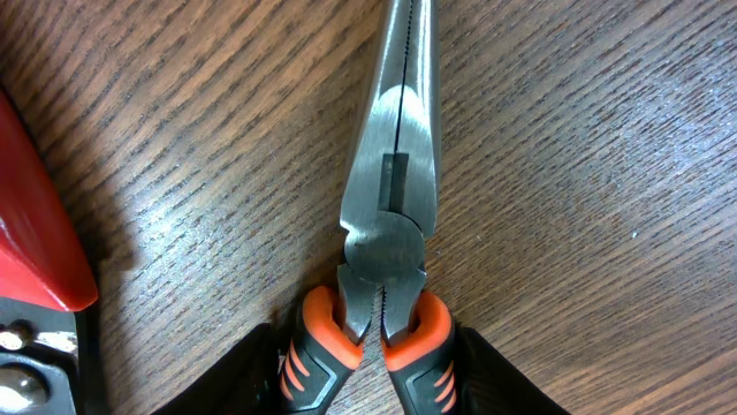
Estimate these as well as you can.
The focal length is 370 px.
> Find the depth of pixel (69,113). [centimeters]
7.9 centimeters
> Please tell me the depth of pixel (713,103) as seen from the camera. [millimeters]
77 millimeters
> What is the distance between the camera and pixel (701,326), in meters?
0.096 meters
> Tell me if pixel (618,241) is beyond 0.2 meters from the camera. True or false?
false
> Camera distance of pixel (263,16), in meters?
0.073 meters
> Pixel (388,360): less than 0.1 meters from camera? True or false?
true
